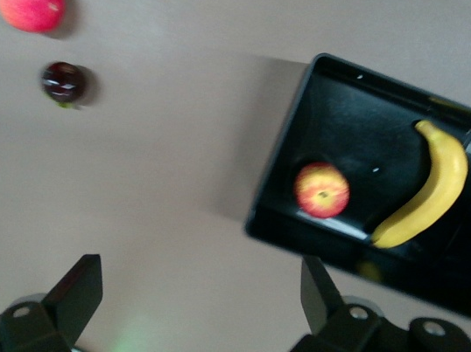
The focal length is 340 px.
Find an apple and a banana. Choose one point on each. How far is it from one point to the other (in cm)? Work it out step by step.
Apple: at (321, 189), depth ~ 44.2 cm
Banana: at (442, 188), depth ~ 45.1 cm
Gap across the image ~ 16.5 cm
Depth gap = 45.1 - 44.2 = 0.9 cm
Total distance = sqrt(gap across the image**2 + depth gap**2) = sqrt(16.5**2 + 0.9**2) = 16.5 cm
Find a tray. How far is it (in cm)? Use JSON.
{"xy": [353, 115], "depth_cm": 48.1}
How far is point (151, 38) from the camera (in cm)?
48.5
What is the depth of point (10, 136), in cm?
54.5
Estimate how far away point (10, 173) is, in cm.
56.1
